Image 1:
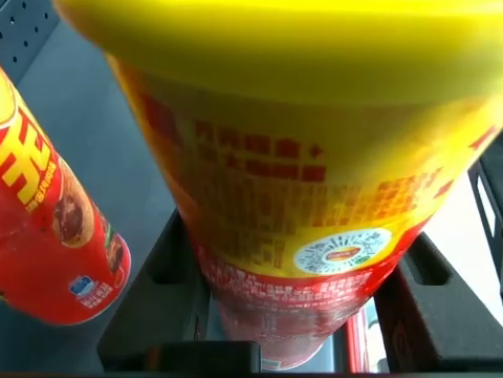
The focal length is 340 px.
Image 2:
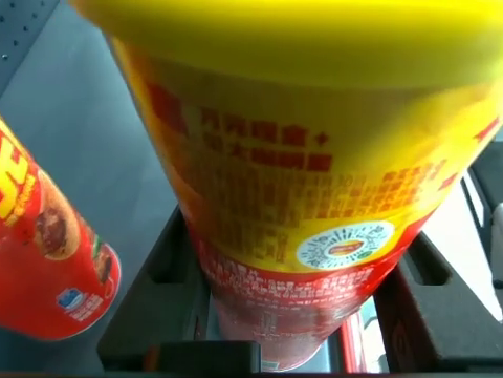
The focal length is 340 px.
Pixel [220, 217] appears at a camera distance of 56 millimetres.
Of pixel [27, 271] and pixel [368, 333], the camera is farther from pixel [368, 333].
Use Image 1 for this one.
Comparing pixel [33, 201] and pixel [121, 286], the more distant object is pixel [121, 286].
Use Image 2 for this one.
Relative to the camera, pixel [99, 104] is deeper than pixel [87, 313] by 132 millimetres.
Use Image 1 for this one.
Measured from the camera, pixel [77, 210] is 161 millimetres away.
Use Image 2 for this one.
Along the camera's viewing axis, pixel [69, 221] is 168 millimetres out.
